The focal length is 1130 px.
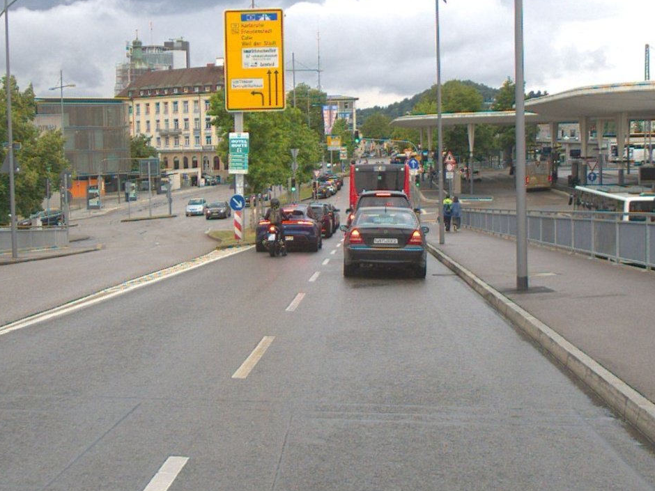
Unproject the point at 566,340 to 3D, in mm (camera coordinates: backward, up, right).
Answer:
(-11376, -899, 2377)

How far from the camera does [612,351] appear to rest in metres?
10.6

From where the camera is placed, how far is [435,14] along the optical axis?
3724 cm

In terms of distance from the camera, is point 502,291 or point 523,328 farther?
point 502,291

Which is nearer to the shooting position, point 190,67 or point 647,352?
point 647,352

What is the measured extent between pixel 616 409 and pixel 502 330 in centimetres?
489

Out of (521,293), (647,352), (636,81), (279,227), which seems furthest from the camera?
(636,81)

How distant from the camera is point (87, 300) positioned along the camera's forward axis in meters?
17.1

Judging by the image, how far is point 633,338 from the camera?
11.3 meters

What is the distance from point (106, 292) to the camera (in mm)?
18655

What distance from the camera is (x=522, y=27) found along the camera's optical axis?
1716 cm

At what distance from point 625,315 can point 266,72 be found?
102 ft

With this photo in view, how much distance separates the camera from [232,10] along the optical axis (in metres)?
42.7

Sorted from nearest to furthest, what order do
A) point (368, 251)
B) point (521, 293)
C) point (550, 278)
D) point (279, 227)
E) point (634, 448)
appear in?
point (634, 448) < point (521, 293) < point (550, 278) < point (368, 251) < point (279, 227)

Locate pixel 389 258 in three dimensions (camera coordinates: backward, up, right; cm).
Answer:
(-2238, -24, 123)

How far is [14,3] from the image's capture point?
1455 inches

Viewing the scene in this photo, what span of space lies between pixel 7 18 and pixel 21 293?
20.4m

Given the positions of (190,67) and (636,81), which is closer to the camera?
(190,67)

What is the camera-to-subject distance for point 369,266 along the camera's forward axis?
23.0 meters

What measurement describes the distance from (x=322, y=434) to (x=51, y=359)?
12.7 ft

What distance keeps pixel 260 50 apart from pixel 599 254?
20803mm

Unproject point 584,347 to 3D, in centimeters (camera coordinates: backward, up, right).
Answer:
(-1089, -92, 245)

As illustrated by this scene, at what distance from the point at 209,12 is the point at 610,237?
23022 mm
